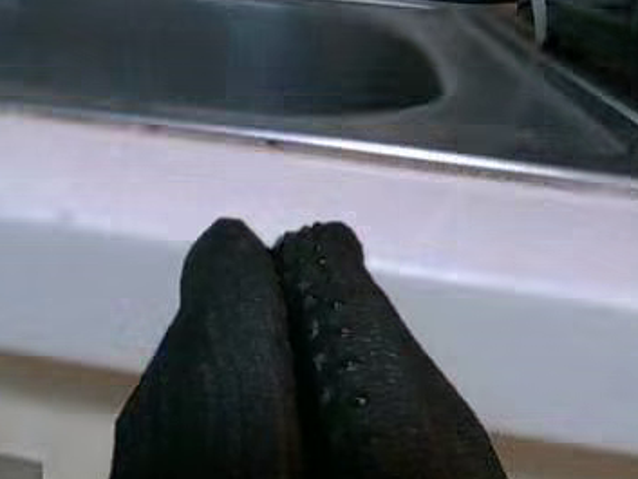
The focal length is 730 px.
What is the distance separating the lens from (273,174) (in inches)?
7.52

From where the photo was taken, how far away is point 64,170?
0.585ft

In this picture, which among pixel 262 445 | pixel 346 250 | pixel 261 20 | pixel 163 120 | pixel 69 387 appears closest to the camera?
pixel 262 445

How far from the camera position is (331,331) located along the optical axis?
7.4 cm

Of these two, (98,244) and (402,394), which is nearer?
(402,394)

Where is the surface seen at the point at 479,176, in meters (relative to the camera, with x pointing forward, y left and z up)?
(0.211, -0.045, 0.018)

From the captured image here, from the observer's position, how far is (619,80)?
33.2 centimetres

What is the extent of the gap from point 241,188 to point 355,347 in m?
0.113

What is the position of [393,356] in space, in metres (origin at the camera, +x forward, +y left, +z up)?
(0.071, -0.007, -0.011)

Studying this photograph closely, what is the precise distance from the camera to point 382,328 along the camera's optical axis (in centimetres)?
7.5

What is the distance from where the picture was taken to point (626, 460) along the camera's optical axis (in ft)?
0.634

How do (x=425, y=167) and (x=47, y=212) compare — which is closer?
(x=47, y=212)

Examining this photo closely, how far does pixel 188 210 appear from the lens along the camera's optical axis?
0.549 feet

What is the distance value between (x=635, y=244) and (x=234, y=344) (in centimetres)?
14.1

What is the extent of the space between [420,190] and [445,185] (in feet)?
0.034

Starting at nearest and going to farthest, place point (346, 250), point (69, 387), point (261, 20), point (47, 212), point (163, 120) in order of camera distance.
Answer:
point (346, 250) < point (47, 212) < point (69, 387) < point (163, 120) < point (261, 20)

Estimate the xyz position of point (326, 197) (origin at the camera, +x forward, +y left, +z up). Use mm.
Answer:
(182, -1, 10)

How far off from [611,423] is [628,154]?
0.100 meters

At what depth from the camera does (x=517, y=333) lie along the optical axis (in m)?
0.166

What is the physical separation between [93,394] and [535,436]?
0.364 feet

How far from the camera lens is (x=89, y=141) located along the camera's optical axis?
19.7 cm

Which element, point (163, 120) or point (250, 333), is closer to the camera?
point (250, 333)

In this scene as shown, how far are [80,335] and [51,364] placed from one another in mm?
22
